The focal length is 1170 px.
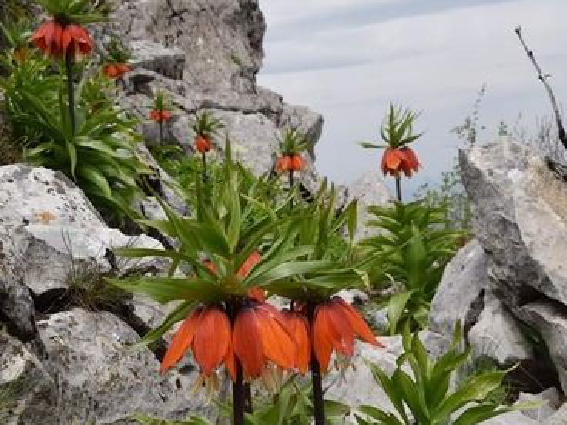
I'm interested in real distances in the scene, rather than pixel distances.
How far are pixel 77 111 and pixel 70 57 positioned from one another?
1005mm

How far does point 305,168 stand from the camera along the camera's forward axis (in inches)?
611

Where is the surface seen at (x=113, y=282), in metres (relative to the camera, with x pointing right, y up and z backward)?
(-0.45, -0.19, -3.10)

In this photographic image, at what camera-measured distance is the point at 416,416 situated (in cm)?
426

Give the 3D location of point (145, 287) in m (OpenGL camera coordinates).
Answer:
(-0.37, -0.20, -3.15)

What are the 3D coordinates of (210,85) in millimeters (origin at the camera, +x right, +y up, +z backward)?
(-1099, 1910, -17524)

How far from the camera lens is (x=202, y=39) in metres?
18.2

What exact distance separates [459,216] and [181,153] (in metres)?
3.69

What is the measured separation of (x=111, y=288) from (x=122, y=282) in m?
2.40

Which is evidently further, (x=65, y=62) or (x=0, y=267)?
(x=65, y=62)

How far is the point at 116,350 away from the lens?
5.26m

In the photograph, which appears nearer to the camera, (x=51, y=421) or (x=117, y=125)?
(x=51, y=421)

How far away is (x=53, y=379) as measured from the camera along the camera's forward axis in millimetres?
4799

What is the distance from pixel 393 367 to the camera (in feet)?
17.7

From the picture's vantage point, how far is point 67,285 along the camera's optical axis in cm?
551

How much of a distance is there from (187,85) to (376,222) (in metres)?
7.65

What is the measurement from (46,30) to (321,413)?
4.82 meters

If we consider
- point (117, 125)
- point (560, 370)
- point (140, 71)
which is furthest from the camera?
point (140, 71)

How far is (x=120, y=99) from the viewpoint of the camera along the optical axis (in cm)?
1400

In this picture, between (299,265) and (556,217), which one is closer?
(299,265)

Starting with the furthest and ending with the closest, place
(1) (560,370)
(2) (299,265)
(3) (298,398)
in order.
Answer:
(1) (560,370), (3) (298,398), (2) (299,265)

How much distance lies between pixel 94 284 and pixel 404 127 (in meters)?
4.81

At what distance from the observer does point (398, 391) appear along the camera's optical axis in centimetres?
429
